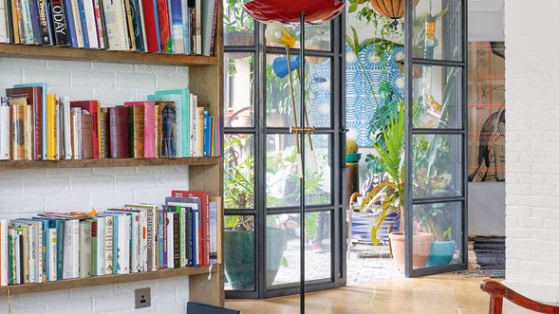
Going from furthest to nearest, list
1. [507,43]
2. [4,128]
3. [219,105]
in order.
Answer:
[507,43]
[219,105]
[4,128]

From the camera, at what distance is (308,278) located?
6.93m

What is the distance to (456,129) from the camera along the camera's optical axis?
7836 mm

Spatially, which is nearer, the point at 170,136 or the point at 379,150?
the point at 170,136

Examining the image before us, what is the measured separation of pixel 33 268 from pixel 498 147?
7.58 meters

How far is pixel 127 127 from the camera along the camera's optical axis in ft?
13.0

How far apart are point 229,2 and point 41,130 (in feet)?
10.5

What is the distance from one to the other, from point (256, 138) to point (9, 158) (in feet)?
10.5

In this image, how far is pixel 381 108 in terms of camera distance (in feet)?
33.1

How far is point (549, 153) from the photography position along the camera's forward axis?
20.9ft

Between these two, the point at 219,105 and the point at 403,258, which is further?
the point at 403,258

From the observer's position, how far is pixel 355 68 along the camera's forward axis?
1036cm

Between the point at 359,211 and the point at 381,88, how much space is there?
208 centimetres

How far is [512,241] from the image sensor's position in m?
6.58

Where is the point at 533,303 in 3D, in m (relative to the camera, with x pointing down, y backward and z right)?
(0.56, -3.49, 0.97)

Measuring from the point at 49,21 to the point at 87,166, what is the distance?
576 mm

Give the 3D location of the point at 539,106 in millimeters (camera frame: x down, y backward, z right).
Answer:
(-353, -6424, 1812)

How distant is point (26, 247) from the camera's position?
11.9 ft

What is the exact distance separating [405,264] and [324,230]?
3.31 ft

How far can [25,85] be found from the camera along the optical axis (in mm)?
3745

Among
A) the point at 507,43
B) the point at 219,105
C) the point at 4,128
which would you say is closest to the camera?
the point at 4,128

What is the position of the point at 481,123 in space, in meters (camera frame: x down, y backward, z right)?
(-0.38, -10.53, 2.30)

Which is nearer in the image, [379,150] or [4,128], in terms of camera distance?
[4,128]
